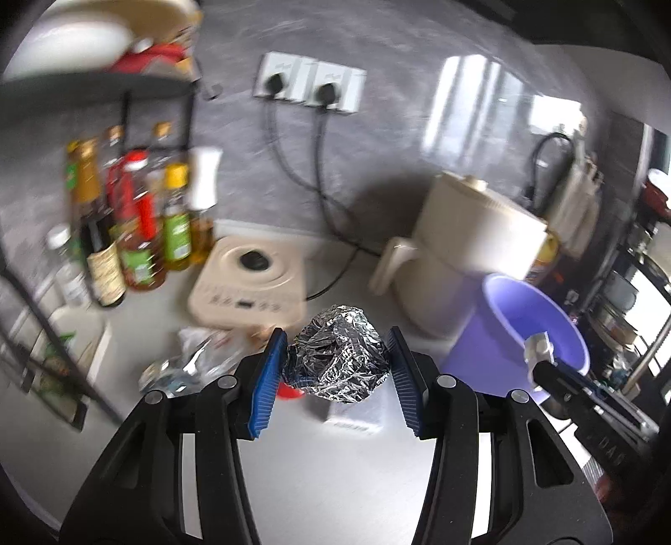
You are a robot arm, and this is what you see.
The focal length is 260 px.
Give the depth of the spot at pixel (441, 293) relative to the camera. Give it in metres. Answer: Maybe 0.378 metres.
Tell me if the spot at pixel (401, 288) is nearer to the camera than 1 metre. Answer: Yes
